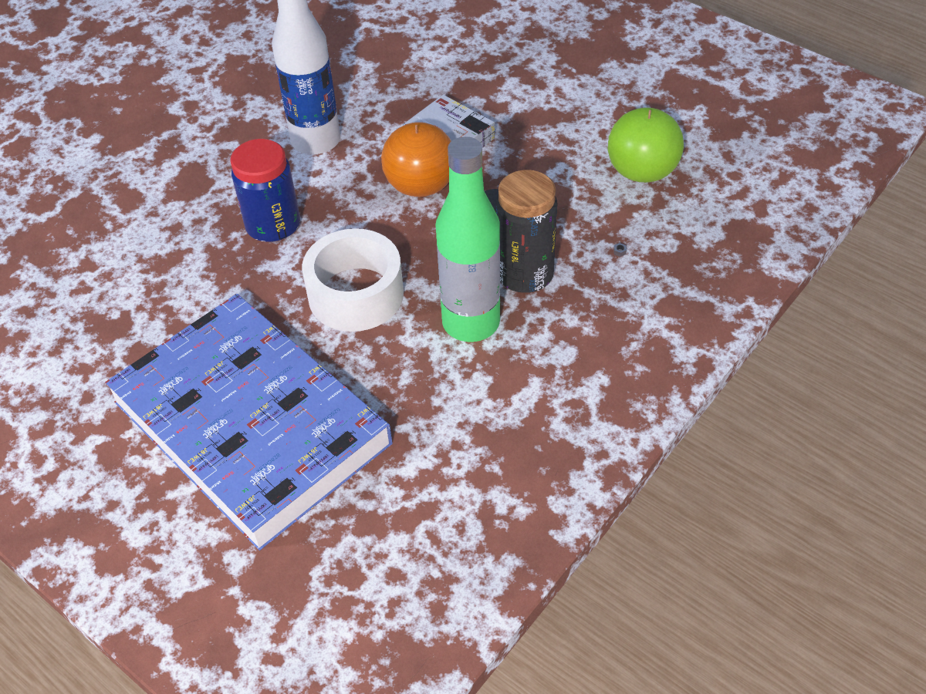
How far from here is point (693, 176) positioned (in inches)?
49.78

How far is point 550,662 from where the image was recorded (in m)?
1.826

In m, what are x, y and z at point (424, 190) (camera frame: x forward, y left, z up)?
(1.221, 0.042, 0.173)

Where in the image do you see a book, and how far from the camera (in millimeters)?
(250, 418), 1028 millimeters

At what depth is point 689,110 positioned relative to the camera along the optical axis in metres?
1.337

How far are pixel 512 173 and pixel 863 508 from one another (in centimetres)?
121.5

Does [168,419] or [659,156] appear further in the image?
[659,156]

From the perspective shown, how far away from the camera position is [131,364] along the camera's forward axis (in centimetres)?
107.3

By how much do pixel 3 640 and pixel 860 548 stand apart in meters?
1.489

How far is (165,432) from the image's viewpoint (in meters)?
1.021

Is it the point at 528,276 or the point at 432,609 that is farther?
the point at 528,276

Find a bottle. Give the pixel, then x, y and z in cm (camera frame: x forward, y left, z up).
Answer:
(468, 248), at (101.4, -0.5, 9.0)

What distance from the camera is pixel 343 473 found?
101.2 cm

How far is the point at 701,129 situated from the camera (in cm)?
131.5

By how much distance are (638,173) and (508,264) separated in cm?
20.5

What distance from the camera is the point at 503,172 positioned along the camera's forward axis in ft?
4.192

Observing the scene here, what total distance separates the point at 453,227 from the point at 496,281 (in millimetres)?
91

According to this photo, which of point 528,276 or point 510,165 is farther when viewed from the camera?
point 510,165

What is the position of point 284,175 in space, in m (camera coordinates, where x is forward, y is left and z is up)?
(1.160, 0.188, 0.180)
